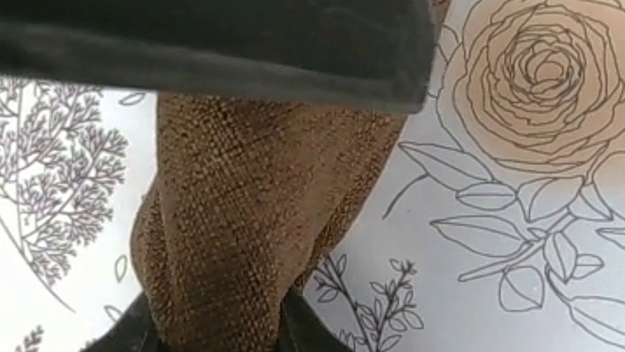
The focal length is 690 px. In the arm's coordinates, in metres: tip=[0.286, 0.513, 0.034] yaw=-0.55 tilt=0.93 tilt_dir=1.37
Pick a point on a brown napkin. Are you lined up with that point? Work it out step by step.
Brown napkin: at (254, 190)
Going straight down, the gripper lands at: (242, 287)
Gap right in the image ~ 0.021 m
Gap up in the image ~ 0.022 m
Image right, in the arm's axes = (cos(yaw), sin(yaw)) = (cos(-0.55), sin(-0.55)) = (0.853, -0.523)
Image up, in the arm's axes = (-sin(yaw), cos(yaw)) = (0.523, 0.853)
Move = gap right * image right + gap up * image up = 0.021 * (0.853, -0.523) + 0.022 * (0.523, 0.853) = (0.029, 0.008) m
New position = tip + move = (0.286, 0.513) + (0.029, 0.008) = (0.315, 0.521) m
Distance to move = sqrt(0.029**2 + 0.008**2) = 0.030 m
Lined up (within 0.02 m)? 0.030 >= 0.02, so no
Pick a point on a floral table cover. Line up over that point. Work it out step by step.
Floral table cover: at (578, 93)
Going straight down, the gripper lands at: (242, 287)
Gap right in the image ~ 0.069 m
Gap up in the image ~ 0.040 m
Image right, in the arm's axes = (cos(yaw), sin(yaw)) = (cos(-0.55), sin(-0.55)) = (0.853, -0.523)
Image up, in the arm's axes = (-sin(yaw), cos(yaw)) = (0.523, 0.853)
Move = gap right * image right + gap up * image up = 0.069 * (0.853, -0.523) + 0.040 * (0.523, 0.853) = (0.080, -0.002) m
New position = tip + move = (0.286, 0.513) + (0.080, -0.002) = (0.366, 0.511) m
Distance to move = sqrt(0.080**2 + (-0.002)**2) = 0.080 m
Already lined up (within 0.02 m)? 0.080 >= 0.02, so no
